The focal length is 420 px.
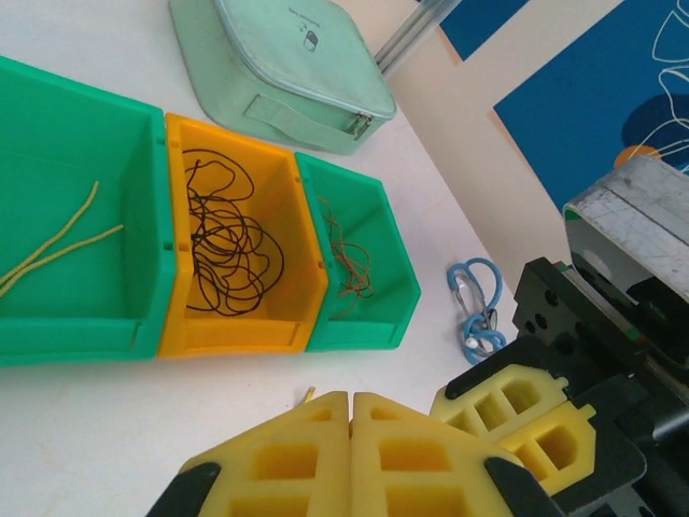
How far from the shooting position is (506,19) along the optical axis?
0.761 m

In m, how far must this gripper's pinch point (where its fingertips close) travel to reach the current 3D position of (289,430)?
0.024

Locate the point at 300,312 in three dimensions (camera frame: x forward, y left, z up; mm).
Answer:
(349, 36, -45)

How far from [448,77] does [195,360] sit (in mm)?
750

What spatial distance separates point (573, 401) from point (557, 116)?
723 millimetres

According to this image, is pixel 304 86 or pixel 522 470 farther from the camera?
pixel 304 86

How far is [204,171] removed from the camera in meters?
0.372

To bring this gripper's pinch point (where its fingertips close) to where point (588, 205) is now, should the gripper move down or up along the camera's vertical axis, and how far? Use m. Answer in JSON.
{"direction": "up", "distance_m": 0.048}

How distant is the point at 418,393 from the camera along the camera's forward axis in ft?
1.527

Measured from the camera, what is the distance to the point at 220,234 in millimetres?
388

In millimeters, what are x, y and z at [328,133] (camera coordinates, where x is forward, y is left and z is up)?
(521, 20, 154)

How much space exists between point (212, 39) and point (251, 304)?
0.283m

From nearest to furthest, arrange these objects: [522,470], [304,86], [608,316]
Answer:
[522,470] → [608,316] → [304,86]

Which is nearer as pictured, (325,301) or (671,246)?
(671,246)

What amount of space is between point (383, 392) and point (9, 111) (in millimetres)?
385

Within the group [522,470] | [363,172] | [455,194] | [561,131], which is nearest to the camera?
[522,470]

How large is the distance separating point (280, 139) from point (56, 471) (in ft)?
1.271

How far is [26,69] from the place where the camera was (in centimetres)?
26.3

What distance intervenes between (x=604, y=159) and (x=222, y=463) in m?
0.789

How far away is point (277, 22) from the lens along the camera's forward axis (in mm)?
483

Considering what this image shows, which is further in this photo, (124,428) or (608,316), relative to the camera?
(124,428)

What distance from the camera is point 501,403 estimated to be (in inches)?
5.54

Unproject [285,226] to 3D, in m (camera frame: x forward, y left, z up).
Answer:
(0.379, 0.053, 0.028)

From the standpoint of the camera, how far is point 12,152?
0.302 metres

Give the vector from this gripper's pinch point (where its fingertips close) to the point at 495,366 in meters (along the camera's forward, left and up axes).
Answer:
(0.054, -0.051, -0.003)

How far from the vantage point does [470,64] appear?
810mm

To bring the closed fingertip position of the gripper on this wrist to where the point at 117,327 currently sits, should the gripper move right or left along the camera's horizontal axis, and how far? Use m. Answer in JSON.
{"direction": "left", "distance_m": 0.140}
